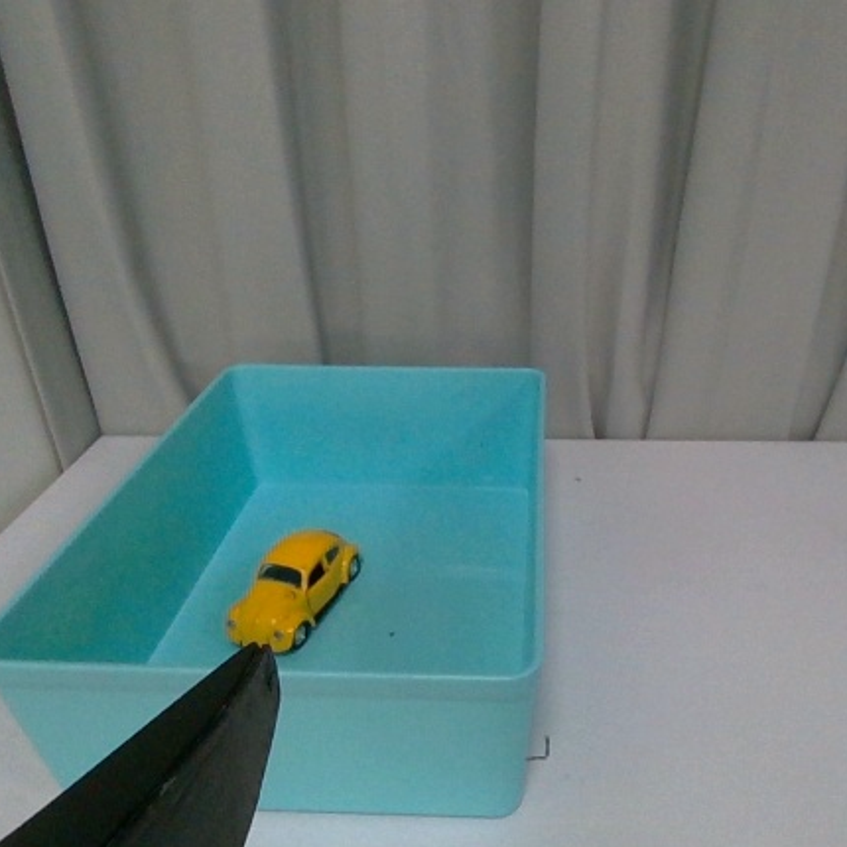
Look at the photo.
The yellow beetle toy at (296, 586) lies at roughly 45 cm from the camera.
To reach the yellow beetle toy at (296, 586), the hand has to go left.
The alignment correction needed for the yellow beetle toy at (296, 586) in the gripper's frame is 13 cm left and 21 cm down.
